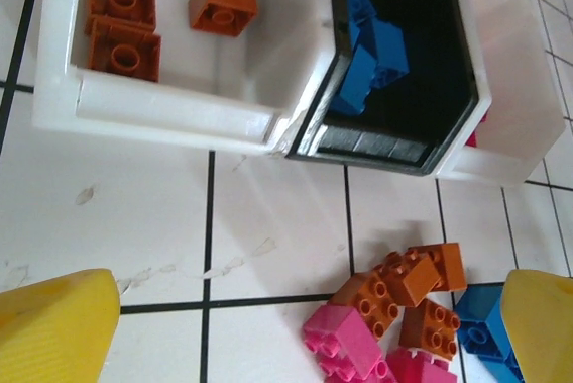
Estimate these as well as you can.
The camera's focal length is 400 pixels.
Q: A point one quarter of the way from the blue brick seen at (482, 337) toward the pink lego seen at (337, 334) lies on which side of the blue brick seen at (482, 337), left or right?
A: Left
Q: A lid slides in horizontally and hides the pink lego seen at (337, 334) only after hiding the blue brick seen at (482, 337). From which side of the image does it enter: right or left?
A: Right
